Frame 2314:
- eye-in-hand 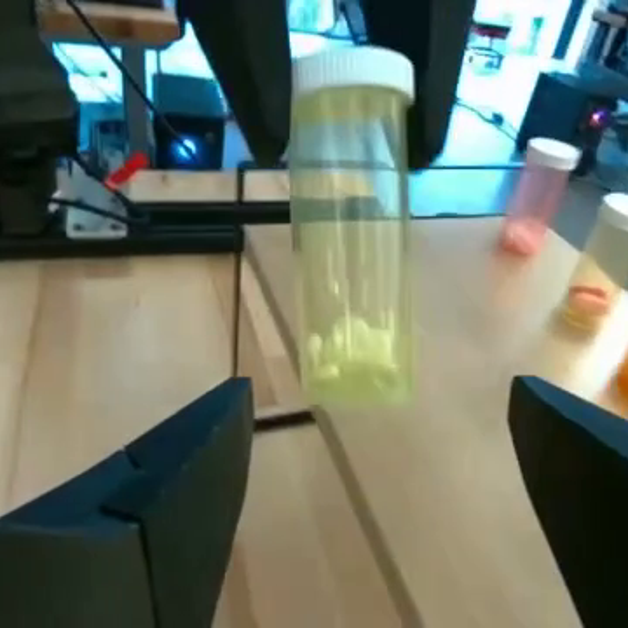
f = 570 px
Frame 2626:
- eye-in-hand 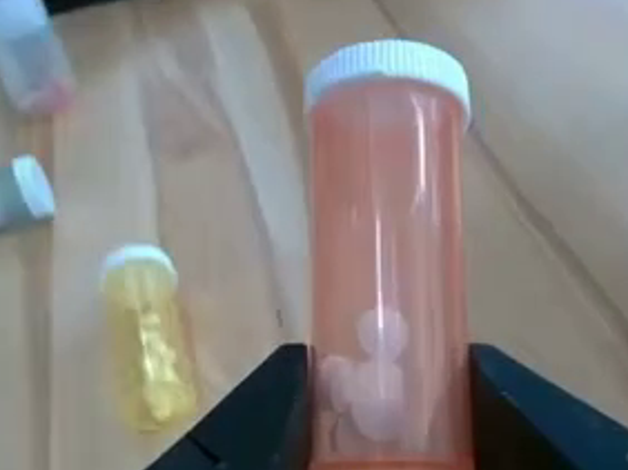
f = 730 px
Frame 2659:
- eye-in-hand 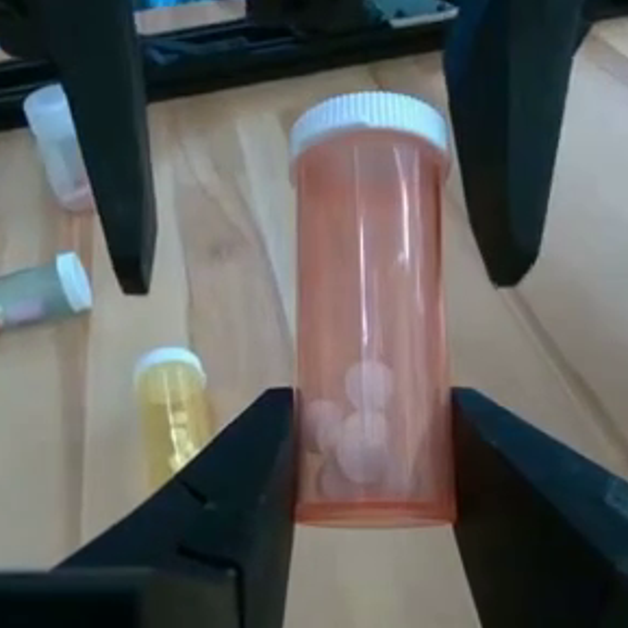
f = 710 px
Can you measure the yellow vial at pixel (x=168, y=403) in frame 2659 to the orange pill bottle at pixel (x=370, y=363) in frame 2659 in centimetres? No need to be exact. 18
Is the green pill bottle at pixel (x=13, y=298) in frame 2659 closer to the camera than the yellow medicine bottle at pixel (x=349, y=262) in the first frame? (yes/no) No
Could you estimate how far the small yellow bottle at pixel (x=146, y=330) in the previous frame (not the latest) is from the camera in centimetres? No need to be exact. 25
